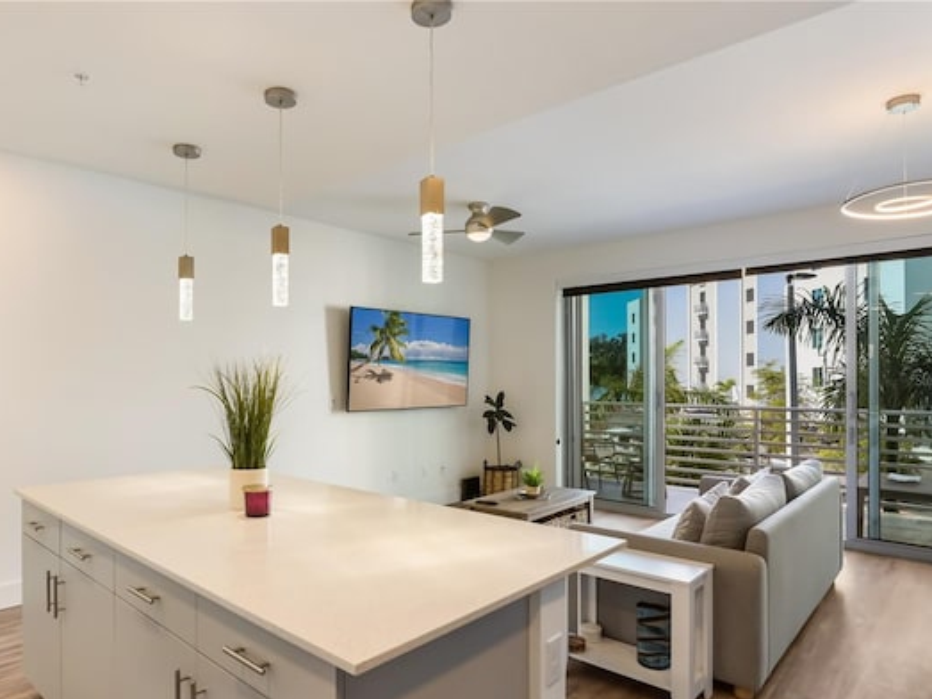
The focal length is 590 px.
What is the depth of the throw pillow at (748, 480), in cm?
334.0
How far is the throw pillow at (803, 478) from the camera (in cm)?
344.5
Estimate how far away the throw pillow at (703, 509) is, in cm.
284.7
